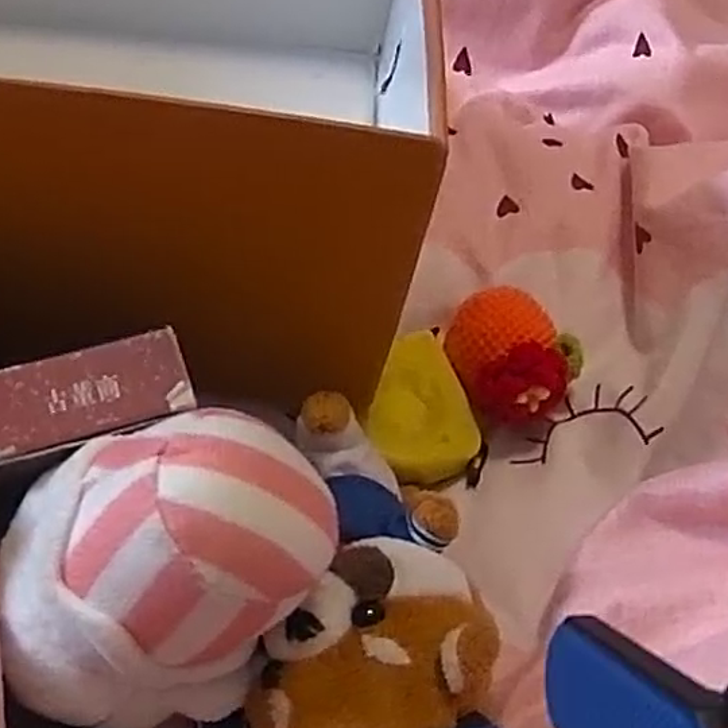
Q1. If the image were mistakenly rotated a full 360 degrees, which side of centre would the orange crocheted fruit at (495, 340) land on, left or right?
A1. right

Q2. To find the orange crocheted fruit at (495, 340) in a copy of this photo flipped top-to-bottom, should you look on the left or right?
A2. right

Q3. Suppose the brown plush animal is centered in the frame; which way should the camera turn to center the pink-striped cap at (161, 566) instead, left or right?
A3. left

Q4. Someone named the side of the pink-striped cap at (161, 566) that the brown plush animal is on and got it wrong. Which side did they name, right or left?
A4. left

